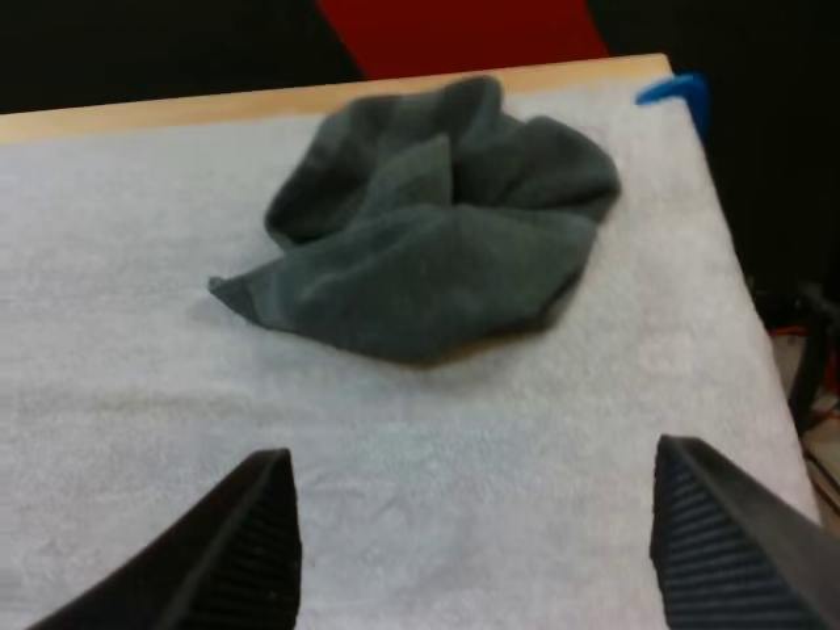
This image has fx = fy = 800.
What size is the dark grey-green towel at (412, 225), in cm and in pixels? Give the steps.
Real span ≈ 19.7 cm
Endpoints: (307, 151), (544, 318)
Span in the image = √((544 - 307)² + (318 - 151)²) = 290 px
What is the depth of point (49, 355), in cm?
53.1
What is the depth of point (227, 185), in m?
0.629
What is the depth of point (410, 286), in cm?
46.8
